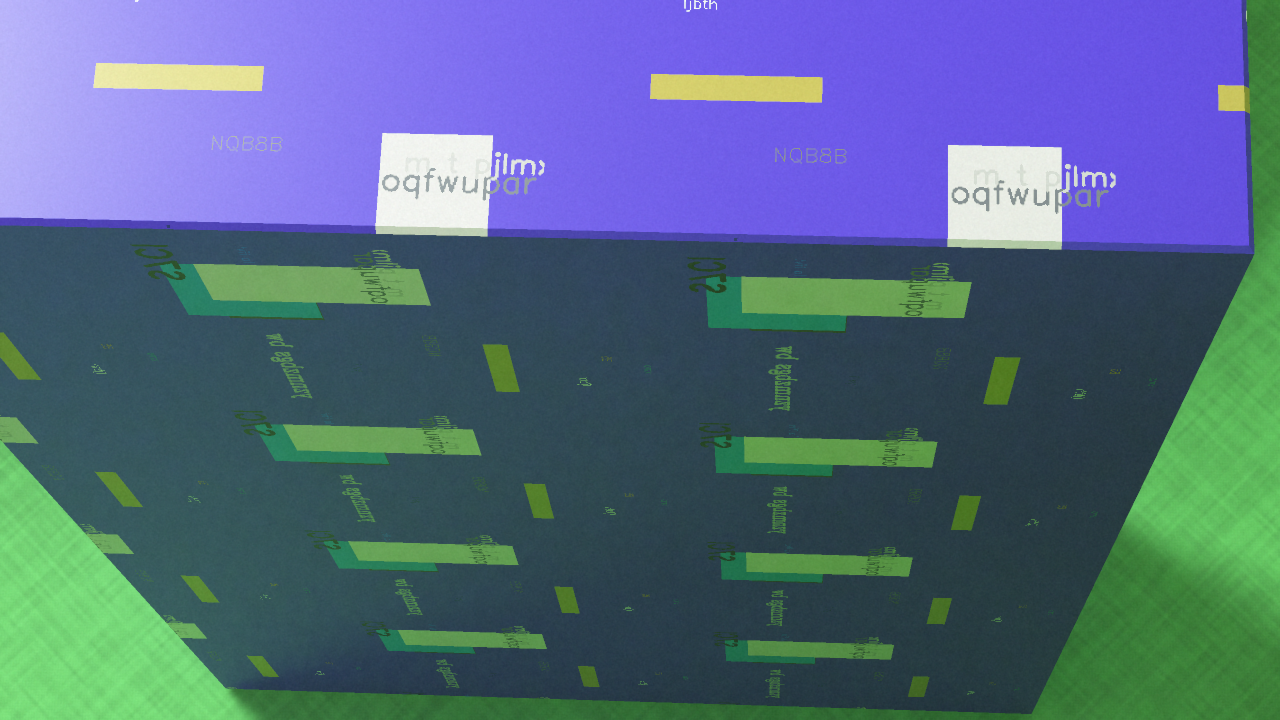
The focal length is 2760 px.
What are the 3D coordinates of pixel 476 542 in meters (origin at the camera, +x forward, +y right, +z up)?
(0.502, -0.030, -0.033)

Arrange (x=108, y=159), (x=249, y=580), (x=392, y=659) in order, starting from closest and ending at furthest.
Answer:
1. (x=108, y=159)
2. (x=249, y=580)
3. (x=392, y=659)

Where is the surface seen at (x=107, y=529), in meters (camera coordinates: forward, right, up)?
(0.503, -0.097, -0.031)

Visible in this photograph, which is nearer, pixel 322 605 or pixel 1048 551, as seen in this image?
pixel 1048 551

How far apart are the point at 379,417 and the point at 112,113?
87 millimetres

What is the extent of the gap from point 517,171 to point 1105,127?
0.248 ft

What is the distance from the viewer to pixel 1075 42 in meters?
0.36

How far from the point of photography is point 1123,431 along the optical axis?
0.42m

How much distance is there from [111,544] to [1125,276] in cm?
23.0

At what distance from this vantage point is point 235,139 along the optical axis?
1.171ft

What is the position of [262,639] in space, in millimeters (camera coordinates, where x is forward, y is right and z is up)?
(588, -81, -60)

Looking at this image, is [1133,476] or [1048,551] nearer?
[1133,476]

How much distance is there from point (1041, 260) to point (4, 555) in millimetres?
368

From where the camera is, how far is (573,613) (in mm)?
553

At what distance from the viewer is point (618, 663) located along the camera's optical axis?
59.7cm

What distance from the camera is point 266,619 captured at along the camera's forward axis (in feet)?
1.87

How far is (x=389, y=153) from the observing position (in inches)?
14.00

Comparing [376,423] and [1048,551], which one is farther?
[1048,551]

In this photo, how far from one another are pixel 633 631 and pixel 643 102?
22.8 centimetres

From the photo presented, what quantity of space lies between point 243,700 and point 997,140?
0.34 m

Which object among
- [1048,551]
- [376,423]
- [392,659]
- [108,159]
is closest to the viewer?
[108,159]

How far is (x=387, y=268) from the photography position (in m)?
0.36

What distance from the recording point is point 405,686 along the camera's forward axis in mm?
630
